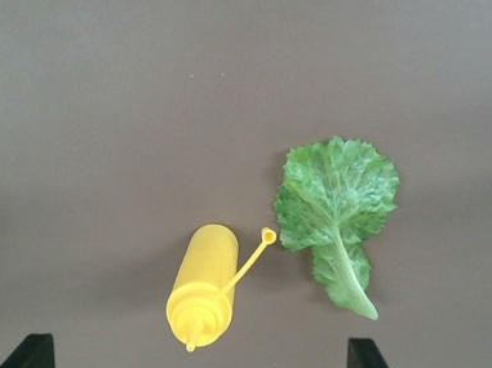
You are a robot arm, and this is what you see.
Prompt: the depth at the lettuce leaf at (337, 202)?
A) 34.8 inches
B) 18.1 inches
Response: B

Prompt: how far is the lettuce leaf at (337, 202) off the gripper centerline, left or right?
A) left 4.1 inches
B) right 4.1 inches
Response: B

